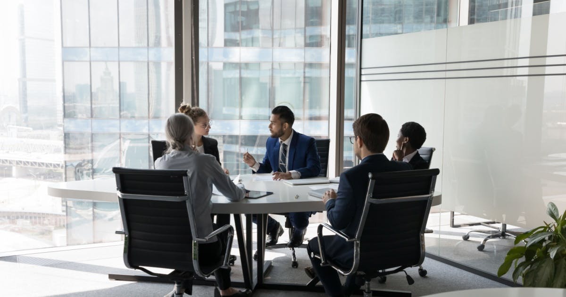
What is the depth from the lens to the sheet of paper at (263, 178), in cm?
403.1
